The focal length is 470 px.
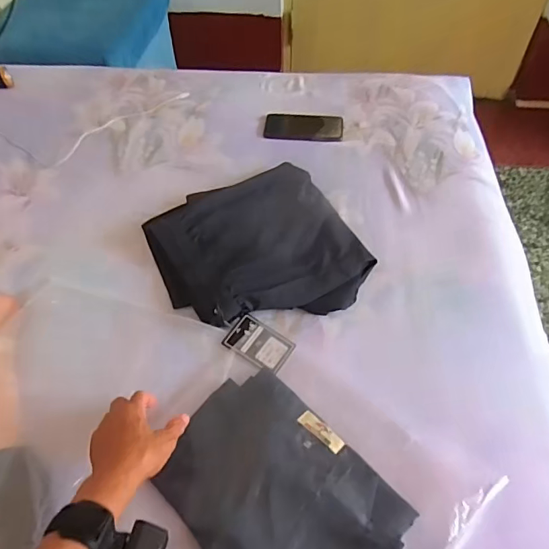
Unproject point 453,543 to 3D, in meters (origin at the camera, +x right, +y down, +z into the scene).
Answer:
(0.182, 0.273, 0.475)

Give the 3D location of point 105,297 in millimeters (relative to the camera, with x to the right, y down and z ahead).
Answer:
(-247, 34, 685)

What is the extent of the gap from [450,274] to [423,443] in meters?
0.255

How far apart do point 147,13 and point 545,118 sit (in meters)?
1.452

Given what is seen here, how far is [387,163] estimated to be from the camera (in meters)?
0.865

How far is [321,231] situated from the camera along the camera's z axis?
0.733 meters

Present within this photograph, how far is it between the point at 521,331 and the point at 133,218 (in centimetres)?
60.9

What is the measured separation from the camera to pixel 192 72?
1.046 m

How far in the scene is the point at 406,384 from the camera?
1.965 ft

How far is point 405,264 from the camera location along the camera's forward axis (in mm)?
721

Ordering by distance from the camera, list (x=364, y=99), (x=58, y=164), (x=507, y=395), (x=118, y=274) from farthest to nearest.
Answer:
(x=364, y=99)
(x=58, y=164)
(x=118, y=274)
(x=507, y=395)

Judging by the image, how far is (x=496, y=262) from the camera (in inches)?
28.00

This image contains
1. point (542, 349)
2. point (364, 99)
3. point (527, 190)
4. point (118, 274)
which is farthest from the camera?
point (527, 190)

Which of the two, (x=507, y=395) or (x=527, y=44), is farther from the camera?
(x=527, y=44)

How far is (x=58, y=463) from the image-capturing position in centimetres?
51.8

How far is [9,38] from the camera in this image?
1274 mm

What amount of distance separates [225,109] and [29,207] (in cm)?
41.7

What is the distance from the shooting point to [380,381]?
60.8 centimetres

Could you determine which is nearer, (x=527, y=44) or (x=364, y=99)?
(x=364, y=99)

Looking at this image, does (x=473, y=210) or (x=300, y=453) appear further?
(x=473, y=210)

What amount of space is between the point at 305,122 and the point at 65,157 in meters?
0.466

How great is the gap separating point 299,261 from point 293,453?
0.278 m

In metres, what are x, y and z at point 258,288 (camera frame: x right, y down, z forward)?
(-0.023, 0.019, 0.660)
